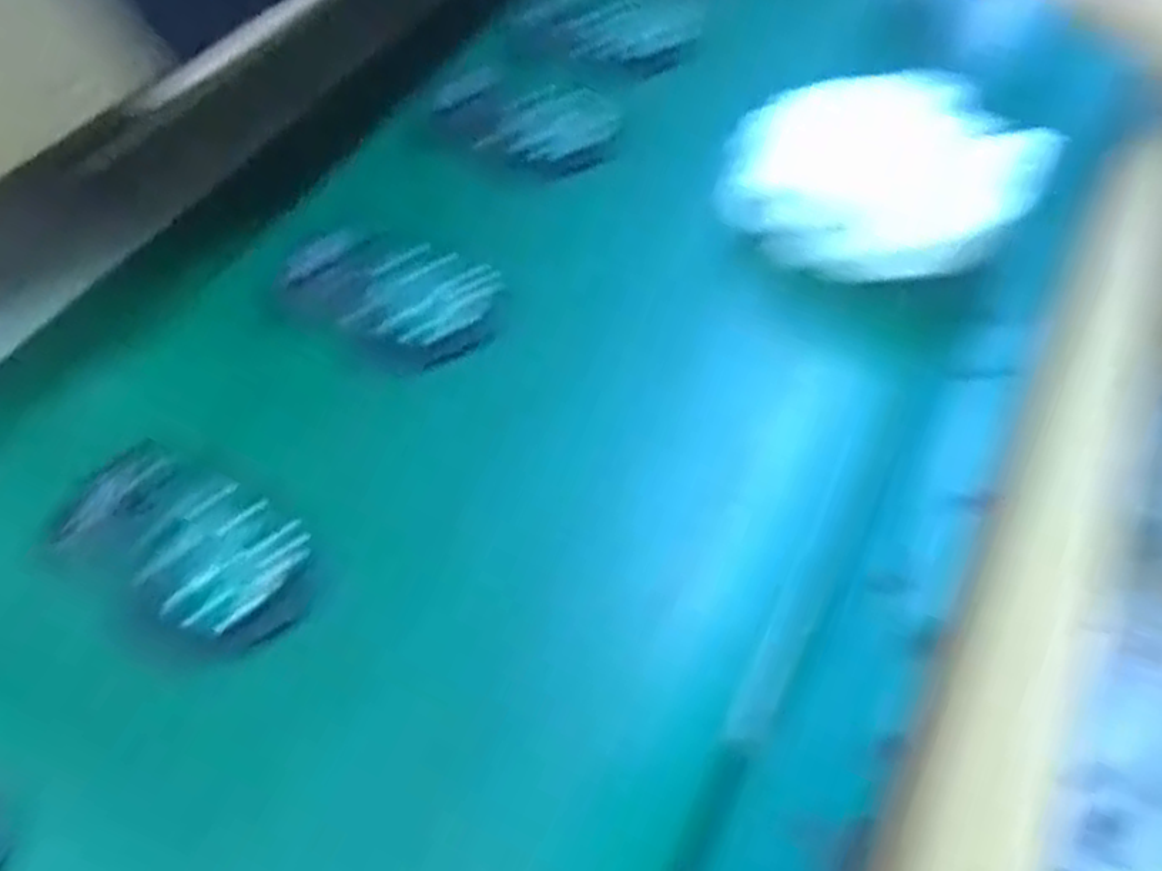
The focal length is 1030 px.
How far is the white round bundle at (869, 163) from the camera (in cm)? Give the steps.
Edges: (715, 191), (1058, 163)
Actual size ≈ 18.6 cm
Size in pixels = √((1058 - 715)² + (191 - 163)²) = 344 px
Distance from the camera = focal length × actual size / size in pixels = 1030 × 18.6 / 344 = 55.7 cm
